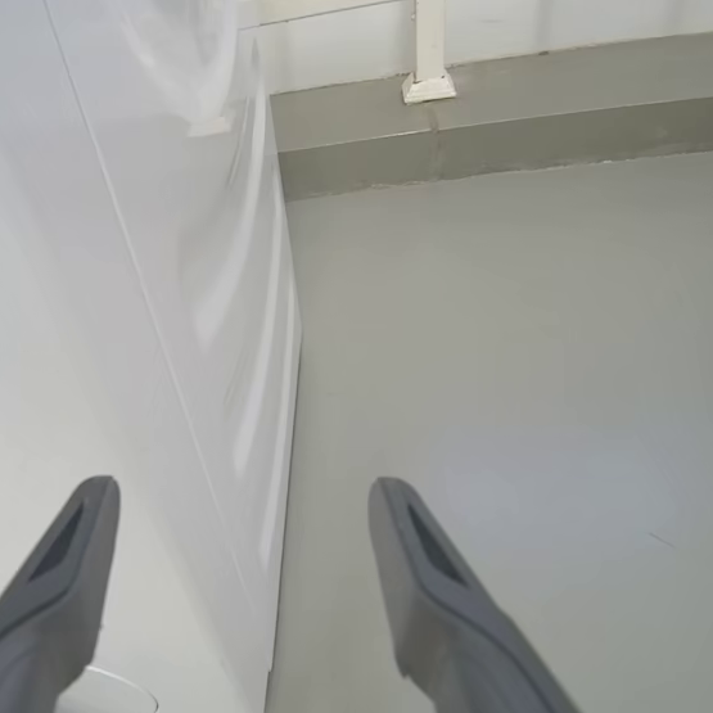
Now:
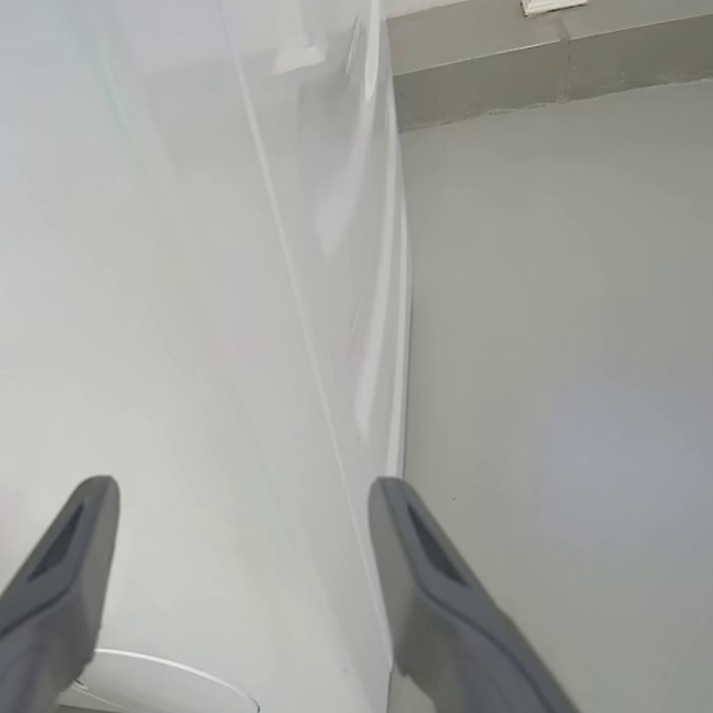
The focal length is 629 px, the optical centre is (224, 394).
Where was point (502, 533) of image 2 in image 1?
[367, 553]
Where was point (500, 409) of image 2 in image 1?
[370, 447]
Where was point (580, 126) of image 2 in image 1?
[448, 203]
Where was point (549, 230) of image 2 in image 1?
[418, 294]
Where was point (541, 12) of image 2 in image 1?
[417, 101]
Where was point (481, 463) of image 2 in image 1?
[353, 493]
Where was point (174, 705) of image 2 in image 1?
[86, 706]
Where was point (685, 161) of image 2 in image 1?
[529, 238]
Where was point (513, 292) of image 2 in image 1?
[386, 347]
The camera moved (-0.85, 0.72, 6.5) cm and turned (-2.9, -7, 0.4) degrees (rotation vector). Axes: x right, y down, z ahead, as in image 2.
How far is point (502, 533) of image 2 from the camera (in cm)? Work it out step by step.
Match in image 1: (367, 553)
Lens distortion: small
Corrected for the turn = (367, 553) rotated by (2.9, 7, -0.4) degrees = (449, 523)
Parallax in x = 449 - 502 = -53 px
Pixels from centre = 449 - 224 = 225 px
Depth = (focal length * move right - pixels from centre * move ahead) / parallax = (629 * (-0.85) - 225 * 6.5) / (-53) = (-534.65 - 1462.5) / (-53) = -1997.15 / (-53) = 37.7 cm
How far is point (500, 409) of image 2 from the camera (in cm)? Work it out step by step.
Match in image 1: (370, 447)
Lens distortion: small
Corrected for the turn = (370, 447) rotated by (2.9, 7, -0.4) degrees = (453, 415)
Parallax in x = 453 - 500 = -47 px
Pixels from centre = 453 - 224 = 229 px
Depth = (focal length * move right - pixels from centre * move ahead) / parallax = (629 * (-0.85) - 229 * 6.5) / (-47) = (-534.65 - 1488.5) / (-47) = -2023.15 / (-47) = 43.0 cm
